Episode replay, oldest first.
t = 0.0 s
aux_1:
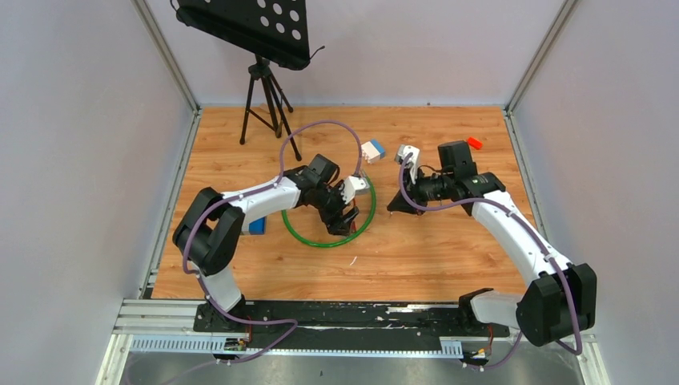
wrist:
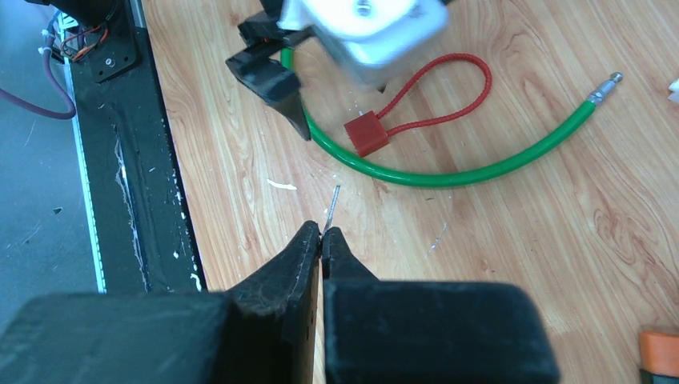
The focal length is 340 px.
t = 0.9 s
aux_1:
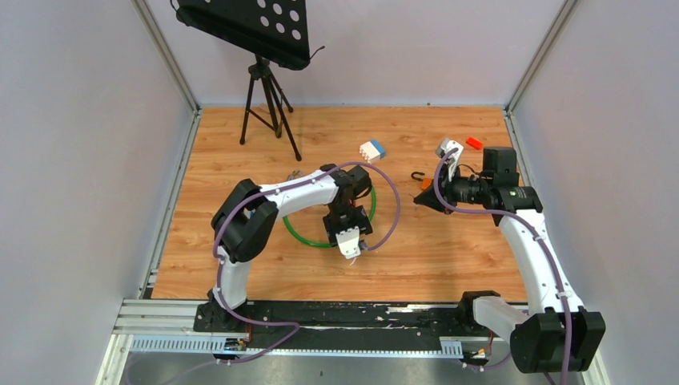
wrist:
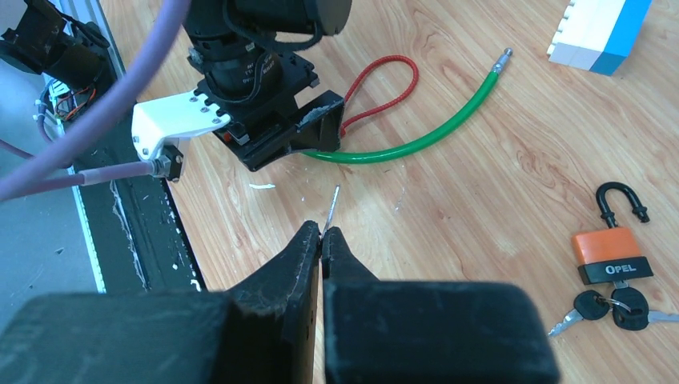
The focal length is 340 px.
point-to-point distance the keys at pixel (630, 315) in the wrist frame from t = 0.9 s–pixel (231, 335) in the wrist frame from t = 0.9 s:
35 cm
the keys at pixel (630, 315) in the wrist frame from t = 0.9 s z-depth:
27 cm
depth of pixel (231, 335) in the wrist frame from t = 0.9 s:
4 cm
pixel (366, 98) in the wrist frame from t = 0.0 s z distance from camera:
34 cm
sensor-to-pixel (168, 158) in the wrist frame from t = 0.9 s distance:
26 cm
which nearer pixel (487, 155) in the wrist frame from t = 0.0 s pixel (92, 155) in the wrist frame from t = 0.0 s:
pixel (487, 155) in the wrist frame from t = 0.0 s
